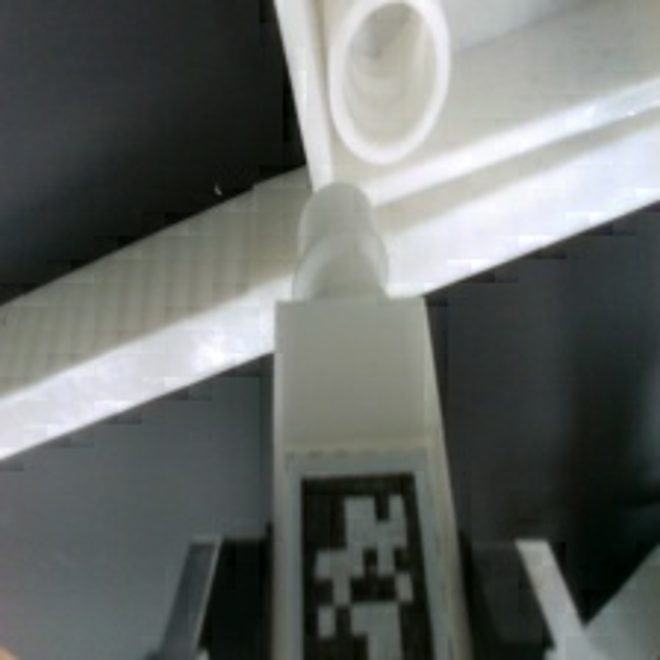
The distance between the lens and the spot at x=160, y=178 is 173 millimetres.
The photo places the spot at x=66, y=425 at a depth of 184 millimetres.
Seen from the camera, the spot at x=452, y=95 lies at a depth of 148 millimetres.
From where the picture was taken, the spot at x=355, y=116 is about 132 millimetres away.
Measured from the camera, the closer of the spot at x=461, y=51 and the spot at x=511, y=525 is the spot at x=461, y=51.
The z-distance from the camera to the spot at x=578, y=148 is 141 millimetres.
